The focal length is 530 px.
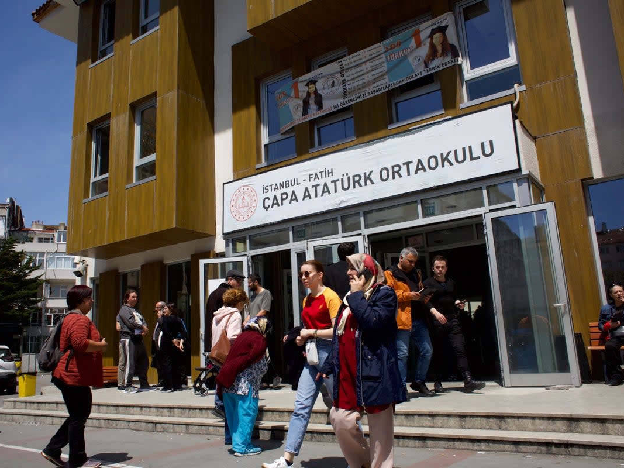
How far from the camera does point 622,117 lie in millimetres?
7533

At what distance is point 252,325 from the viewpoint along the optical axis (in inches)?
218

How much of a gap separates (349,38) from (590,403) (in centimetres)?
772

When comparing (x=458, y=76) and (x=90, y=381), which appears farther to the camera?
(x=458, y=76)

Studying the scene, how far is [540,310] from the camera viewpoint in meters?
7.12

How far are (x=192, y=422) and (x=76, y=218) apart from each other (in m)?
8.45

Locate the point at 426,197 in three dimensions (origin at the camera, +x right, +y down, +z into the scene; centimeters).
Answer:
(180, -58, 836)

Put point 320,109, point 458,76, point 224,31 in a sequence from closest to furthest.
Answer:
point 458,76
point 320,109
point 224,31

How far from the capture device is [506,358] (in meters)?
7.11

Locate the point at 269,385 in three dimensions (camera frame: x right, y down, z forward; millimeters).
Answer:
(-780, 2753, 9545)

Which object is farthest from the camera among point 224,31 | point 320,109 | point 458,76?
point 224,31

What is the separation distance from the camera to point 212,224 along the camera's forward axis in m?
11.8

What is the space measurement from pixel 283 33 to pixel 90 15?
707 cm

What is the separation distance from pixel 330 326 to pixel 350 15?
24.4ft

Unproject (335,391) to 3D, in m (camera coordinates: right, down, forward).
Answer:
(0.17, 1.15, 3.83)

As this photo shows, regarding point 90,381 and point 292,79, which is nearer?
point 90,381

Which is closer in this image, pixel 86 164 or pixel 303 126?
pixel 303 126

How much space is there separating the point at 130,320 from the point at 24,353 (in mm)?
48643

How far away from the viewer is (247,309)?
28.9 feet

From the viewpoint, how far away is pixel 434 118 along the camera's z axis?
905 centimetres

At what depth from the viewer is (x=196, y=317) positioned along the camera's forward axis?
11.7m

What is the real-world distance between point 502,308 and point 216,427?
4133 mm

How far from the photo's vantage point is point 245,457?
17.2 ft
